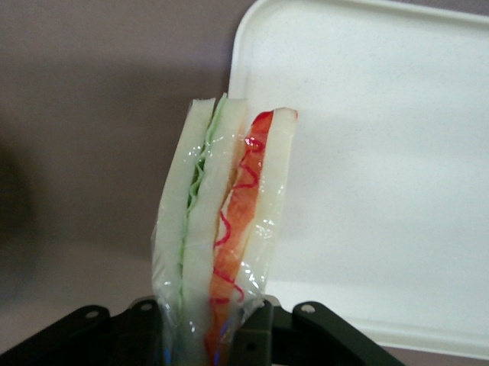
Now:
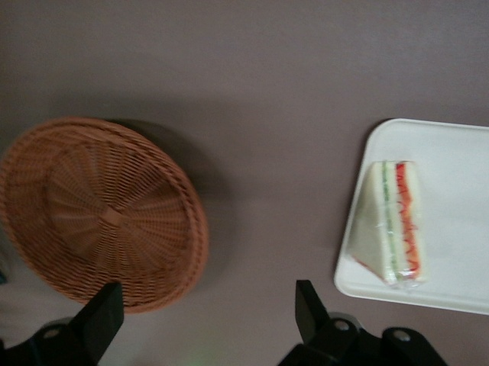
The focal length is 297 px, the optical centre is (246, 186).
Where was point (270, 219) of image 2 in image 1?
[86, 199]
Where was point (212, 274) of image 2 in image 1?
[13, 287]
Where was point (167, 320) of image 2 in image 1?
out of view
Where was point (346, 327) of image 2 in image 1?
on the gripper
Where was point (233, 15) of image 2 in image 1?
out of view
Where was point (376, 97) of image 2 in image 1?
out of view
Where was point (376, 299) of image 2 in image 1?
hidden
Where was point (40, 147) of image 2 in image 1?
out of view
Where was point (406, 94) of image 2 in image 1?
out of view
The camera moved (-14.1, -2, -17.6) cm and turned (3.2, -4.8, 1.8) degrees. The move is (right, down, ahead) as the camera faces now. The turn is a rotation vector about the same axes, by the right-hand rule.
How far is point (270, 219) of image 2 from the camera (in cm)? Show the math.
In image 1: (86, 199)
Lens distortion: small
Corrected for the turn = (86, 199) rotated by (-3.2, 4.8, -1.8) degrees = (117, 219)
Parallax in x = 117 - 270 = -153 px
Pixels from centre = 117 - 246 = -129 px
Depth = (focal length * move right - pixels from centre * move ahead) / parallax = (297 * (-14.1) - (-129) * (-17.6)) / (-153) = (-4187.7 - 2270.4) / (-153) = -6458.1 / (-153) = 42.2 cm
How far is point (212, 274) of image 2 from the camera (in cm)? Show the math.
In image 1: (13, 287)
Lens distortion: small
Corrected for the turn = (13, 287) rotated by (-3.2, 4.8, -1.8) degrees = (50, 306)
Parallax in x = 50 - 212 = -162 px
Pixels from centre = 50 - 246 = -196 px
Depth = (focal length * move right - pixels from centre * move ahead) / parallax = (297 * (-14.1) - (-196) * (-17.6)) / (-162) = (-4187.7 - 3449.6) / (-162) = -7637.3 / (-162) = 47.1 cm
